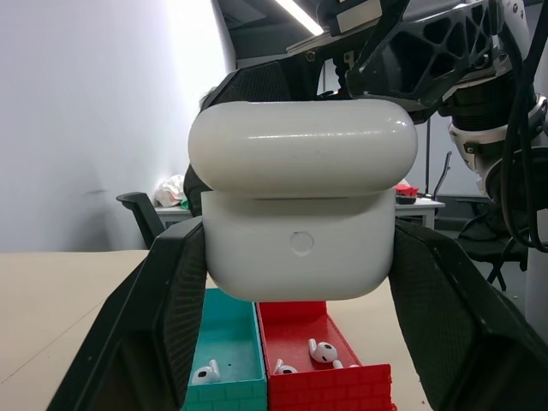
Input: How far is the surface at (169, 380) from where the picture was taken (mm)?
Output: Roughly 64 mm.
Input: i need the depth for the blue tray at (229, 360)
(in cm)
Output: The blue tray at (229, 360) sits about 27.9 cm away.
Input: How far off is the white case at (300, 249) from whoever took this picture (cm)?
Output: 8.5 cm or so.
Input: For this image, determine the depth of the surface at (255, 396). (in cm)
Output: Close to 19.4 cm.
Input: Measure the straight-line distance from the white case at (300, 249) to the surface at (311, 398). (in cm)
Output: I get 15.3 cm.
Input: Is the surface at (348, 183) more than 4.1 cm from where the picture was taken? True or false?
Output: true
